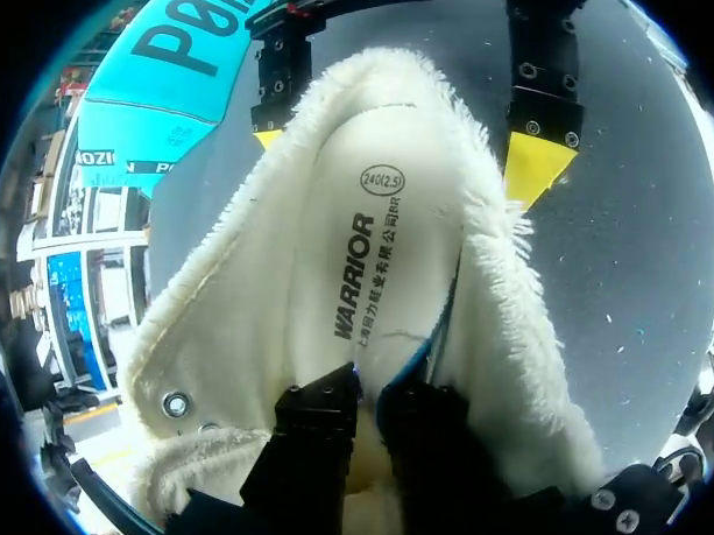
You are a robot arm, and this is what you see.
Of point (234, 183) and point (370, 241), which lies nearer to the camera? point (370, 241)
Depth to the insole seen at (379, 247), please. around 86 mm
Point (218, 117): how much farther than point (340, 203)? around 87 mm
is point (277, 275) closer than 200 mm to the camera yes
